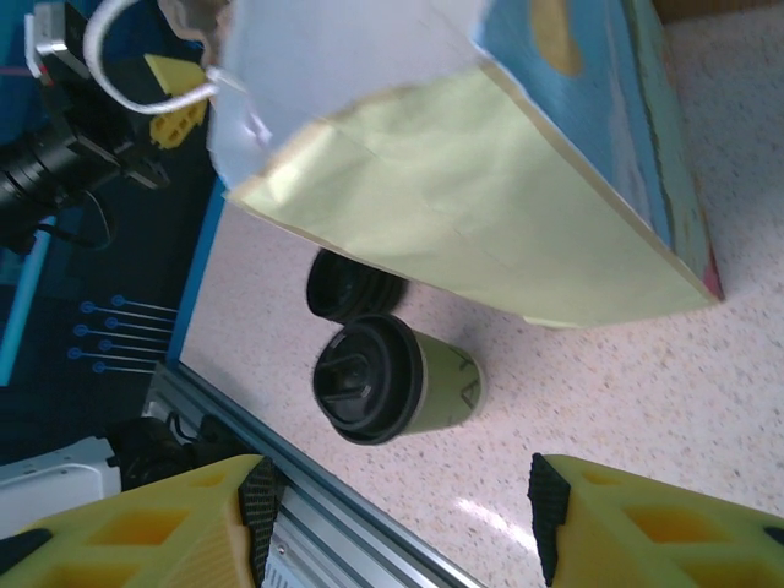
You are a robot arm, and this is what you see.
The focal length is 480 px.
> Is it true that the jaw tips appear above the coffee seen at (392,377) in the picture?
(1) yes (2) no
2
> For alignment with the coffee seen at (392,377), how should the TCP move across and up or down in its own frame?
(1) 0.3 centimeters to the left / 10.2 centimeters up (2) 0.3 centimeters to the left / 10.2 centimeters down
2
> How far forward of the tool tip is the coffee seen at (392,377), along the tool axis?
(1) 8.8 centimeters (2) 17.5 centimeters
2
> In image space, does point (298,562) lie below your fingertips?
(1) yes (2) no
1
